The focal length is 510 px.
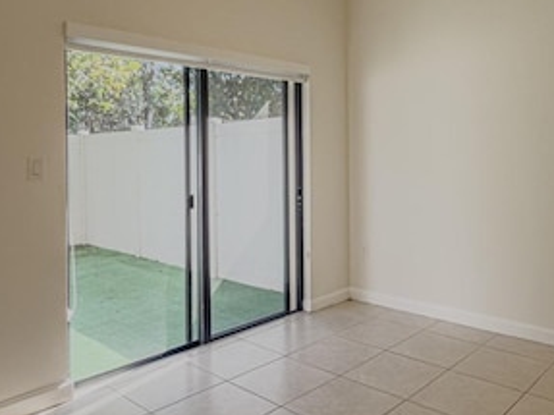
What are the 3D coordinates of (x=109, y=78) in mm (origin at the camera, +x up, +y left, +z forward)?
(767, 943, 3044)

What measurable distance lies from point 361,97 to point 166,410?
2718 mm

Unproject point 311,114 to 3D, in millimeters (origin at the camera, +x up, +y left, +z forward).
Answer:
(763, -303, 4037)

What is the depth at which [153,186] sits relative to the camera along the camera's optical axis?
3.34 m

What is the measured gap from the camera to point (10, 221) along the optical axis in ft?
8.87

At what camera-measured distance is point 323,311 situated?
4204mm

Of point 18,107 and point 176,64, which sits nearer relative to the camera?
point 18,107

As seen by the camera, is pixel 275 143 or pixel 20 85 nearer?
pixel 20 85

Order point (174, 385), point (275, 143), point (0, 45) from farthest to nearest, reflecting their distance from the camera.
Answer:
point (275, 143)
point (174, 385)
point (0, 45)

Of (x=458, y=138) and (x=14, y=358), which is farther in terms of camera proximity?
(x=458, y=138)

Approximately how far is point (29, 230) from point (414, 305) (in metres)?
2.71

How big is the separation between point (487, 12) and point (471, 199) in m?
1.33

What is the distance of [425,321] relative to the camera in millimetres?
3813

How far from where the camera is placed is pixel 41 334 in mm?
2862

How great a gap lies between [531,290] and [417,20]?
7.04 feet

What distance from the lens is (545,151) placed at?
308 centimetres

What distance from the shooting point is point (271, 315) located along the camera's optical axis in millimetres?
4091

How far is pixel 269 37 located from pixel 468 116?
5.12ft

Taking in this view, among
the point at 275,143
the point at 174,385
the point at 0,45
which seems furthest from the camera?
the point at 275,143

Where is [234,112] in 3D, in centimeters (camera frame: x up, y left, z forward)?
(70, 28, 367)

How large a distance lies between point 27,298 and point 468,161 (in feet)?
9.19

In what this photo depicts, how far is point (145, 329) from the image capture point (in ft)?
11.4

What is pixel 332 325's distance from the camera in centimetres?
386
